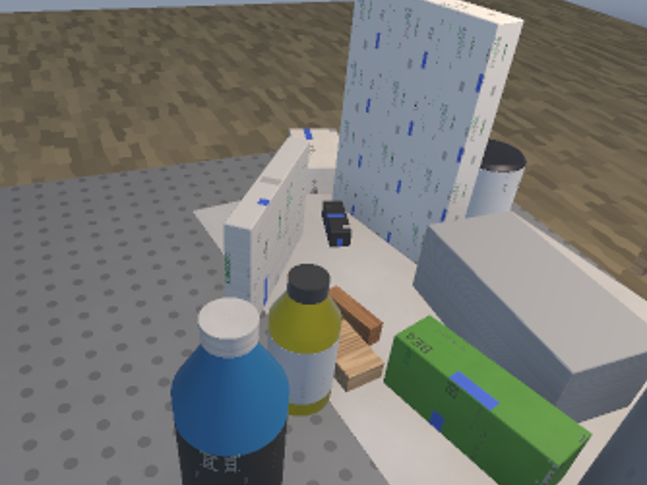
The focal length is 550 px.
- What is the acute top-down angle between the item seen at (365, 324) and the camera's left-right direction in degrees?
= 50
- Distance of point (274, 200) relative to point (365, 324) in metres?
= 0.137
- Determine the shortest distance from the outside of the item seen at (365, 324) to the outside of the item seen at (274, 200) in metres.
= 0.054
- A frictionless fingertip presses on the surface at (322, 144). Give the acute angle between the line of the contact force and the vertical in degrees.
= 0
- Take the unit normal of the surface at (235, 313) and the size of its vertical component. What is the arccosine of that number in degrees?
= 0
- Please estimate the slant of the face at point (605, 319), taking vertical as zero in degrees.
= 90
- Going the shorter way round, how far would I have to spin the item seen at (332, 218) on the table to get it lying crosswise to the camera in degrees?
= 82
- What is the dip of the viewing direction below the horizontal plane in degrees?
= 35
